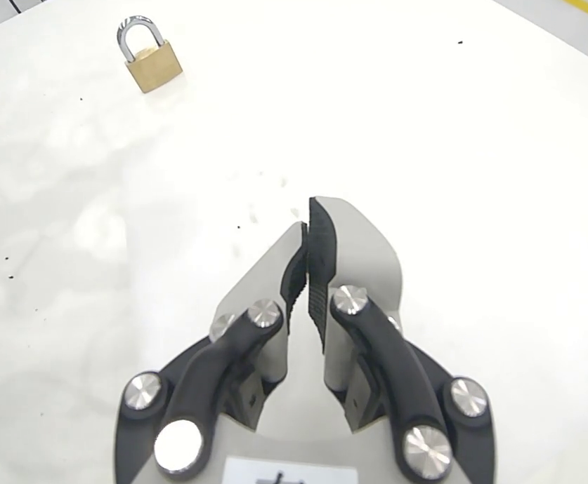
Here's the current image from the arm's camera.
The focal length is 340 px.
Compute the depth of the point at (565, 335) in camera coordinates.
Roughly 185 mm from the viewpoint.

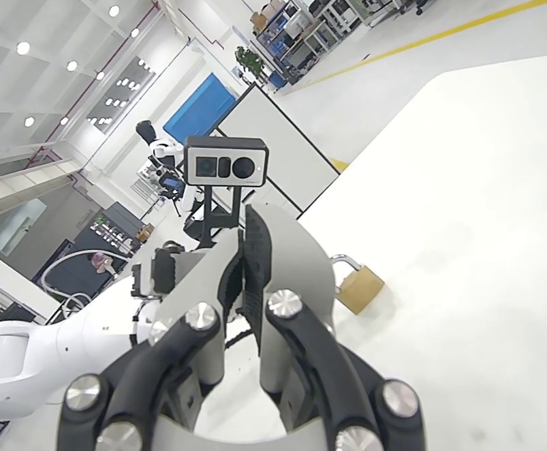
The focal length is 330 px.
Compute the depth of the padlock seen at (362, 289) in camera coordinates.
Roughly 352 mm from the viewpoint.

